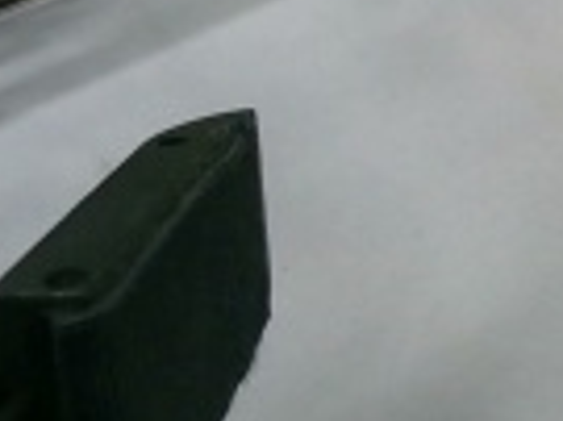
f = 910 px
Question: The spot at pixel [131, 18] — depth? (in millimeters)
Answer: Roughly 198 millimeters.

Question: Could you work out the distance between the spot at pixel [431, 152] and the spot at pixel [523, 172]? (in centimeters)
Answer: Roughly 1.9 centimeters.

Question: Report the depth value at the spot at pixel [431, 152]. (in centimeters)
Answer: Roughly 17.9 centimeters.

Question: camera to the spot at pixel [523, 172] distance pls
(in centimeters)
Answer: Roughly 17.6 centimeters.

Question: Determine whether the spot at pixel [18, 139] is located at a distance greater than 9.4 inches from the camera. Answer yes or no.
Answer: No.

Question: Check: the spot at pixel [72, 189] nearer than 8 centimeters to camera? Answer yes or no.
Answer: No.

